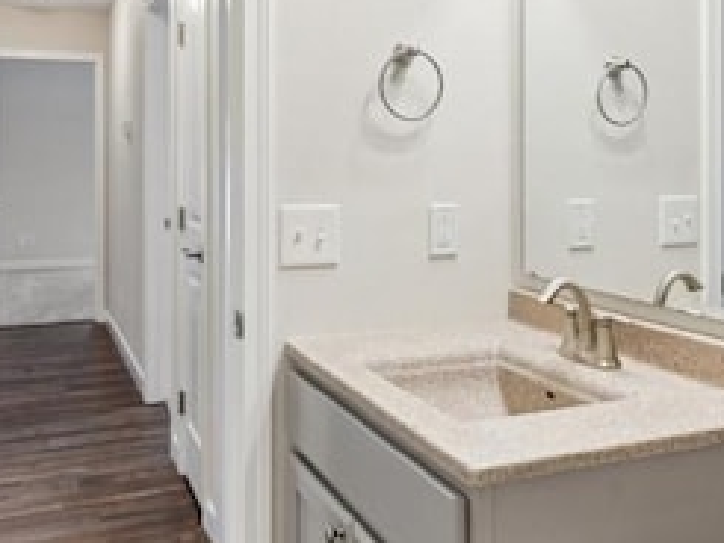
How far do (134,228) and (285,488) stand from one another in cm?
343

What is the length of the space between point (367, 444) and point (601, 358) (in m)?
0.47

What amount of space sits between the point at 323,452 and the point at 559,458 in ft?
1.89

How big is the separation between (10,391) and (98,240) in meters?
1.85

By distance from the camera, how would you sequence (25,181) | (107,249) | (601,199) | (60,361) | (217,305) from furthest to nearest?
(25,181) → (107,249) → (60,361) → (217,305) → (601,199)

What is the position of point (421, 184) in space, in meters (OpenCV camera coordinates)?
(0.13, -0.19, 1.78)

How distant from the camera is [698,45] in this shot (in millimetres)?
1393

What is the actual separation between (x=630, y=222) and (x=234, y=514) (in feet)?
3.23

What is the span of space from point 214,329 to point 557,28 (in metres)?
1.49

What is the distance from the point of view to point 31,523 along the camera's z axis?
9.87ft

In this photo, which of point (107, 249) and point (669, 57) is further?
point (107, 249)

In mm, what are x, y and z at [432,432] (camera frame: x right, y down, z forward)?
(101, 216, 1160)

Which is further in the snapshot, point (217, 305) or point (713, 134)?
point (217, 305)

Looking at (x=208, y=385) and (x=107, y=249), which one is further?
(x=107, y=249)

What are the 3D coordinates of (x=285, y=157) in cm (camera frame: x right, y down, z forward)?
(-15, -23, 165)

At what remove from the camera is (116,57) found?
5.54 meters

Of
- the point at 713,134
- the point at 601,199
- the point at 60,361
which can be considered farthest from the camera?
the point at 60,361

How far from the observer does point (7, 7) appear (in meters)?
5.91

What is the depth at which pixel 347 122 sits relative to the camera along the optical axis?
1.69 meters

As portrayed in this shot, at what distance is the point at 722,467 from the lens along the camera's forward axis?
3.97ft

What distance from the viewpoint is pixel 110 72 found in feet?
19.6

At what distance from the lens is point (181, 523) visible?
2976 millimetres

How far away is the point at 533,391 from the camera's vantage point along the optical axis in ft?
5.20
